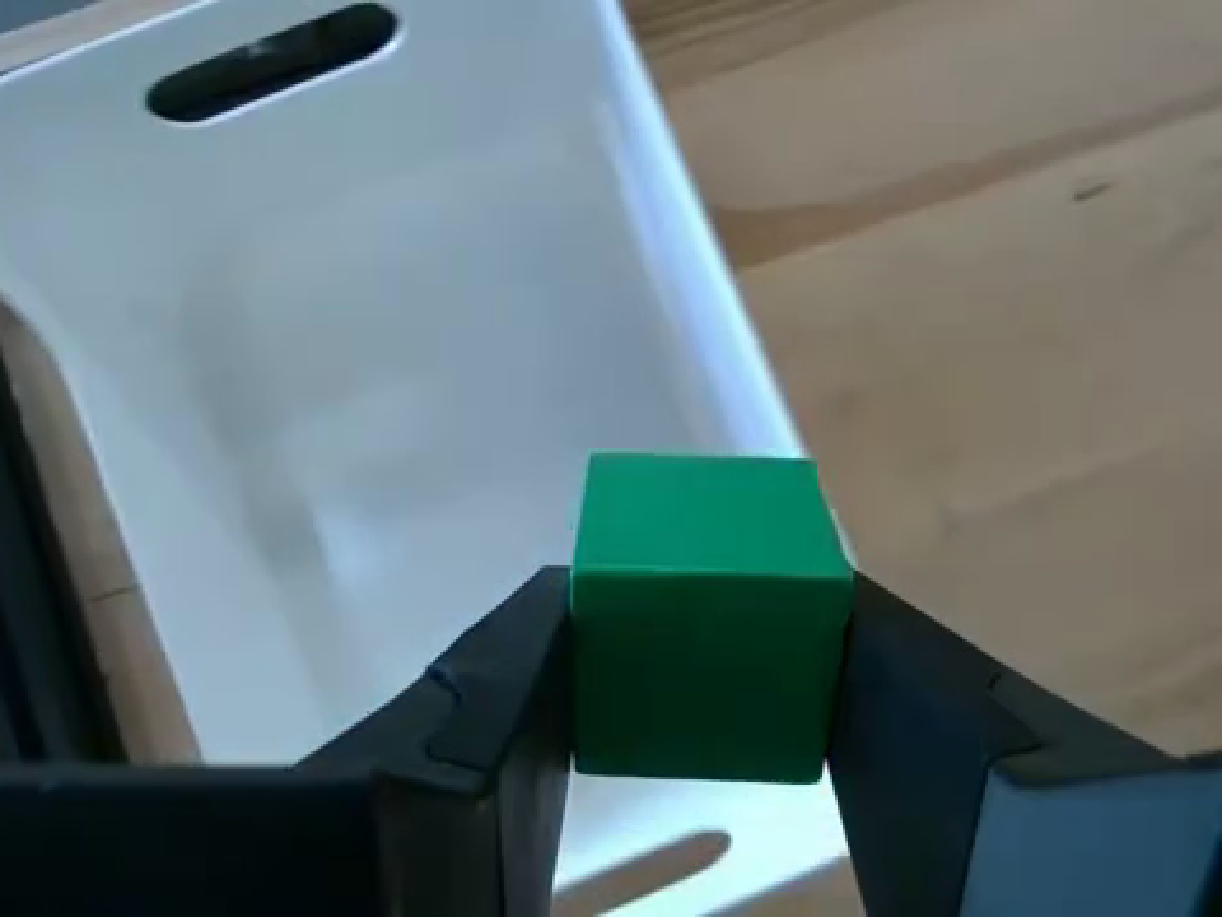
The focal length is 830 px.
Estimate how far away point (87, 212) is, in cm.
18.3
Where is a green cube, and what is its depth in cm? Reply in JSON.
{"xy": [709, 607], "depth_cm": 8.8}
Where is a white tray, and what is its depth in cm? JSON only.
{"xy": [388, 383], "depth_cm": 23.4}
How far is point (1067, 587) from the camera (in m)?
0.233
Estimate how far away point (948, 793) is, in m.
0.068
